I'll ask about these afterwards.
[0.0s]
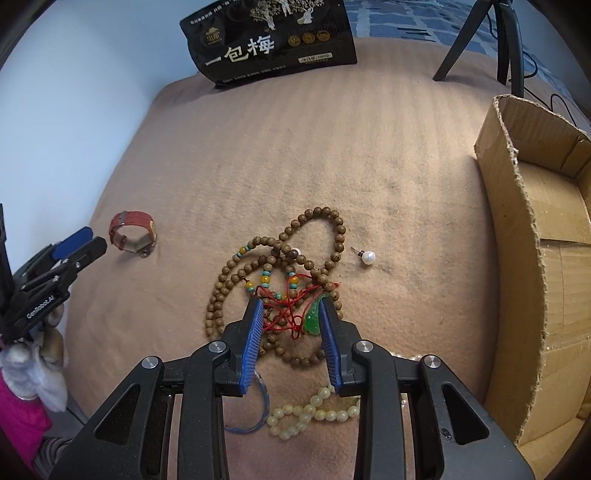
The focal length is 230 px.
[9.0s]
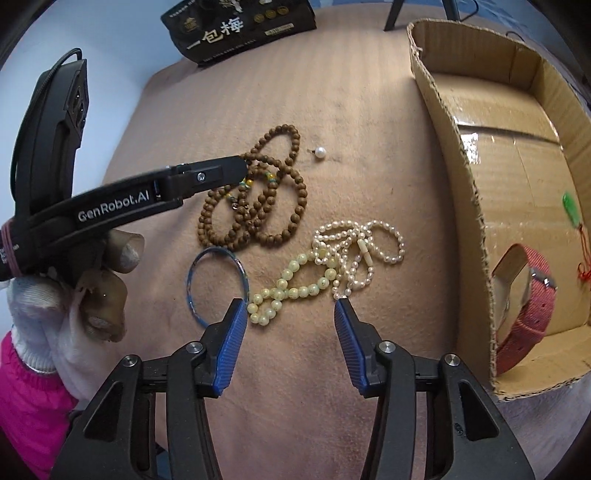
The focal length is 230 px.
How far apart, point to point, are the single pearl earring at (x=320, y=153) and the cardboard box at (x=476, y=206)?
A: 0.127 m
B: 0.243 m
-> A
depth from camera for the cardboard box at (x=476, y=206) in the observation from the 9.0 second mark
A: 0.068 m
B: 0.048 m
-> A
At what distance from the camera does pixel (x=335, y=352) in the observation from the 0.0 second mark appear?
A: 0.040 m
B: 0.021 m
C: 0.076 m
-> C
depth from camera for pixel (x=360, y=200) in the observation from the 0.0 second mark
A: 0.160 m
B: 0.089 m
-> A
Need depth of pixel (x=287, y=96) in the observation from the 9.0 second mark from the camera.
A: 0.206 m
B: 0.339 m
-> A
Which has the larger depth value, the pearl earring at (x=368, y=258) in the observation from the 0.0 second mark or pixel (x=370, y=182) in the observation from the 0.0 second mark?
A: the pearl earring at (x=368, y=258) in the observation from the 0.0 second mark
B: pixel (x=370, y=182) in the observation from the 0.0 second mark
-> B
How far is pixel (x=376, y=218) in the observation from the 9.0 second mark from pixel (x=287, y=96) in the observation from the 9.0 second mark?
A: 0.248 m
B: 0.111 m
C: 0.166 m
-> C
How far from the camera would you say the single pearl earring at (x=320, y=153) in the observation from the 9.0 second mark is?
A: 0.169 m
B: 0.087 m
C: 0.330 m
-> A
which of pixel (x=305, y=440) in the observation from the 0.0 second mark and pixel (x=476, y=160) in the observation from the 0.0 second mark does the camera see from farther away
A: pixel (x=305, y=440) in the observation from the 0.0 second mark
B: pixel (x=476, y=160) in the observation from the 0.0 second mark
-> B
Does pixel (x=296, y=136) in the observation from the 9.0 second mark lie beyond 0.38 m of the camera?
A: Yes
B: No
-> B
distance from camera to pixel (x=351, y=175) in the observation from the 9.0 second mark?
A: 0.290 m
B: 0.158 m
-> B
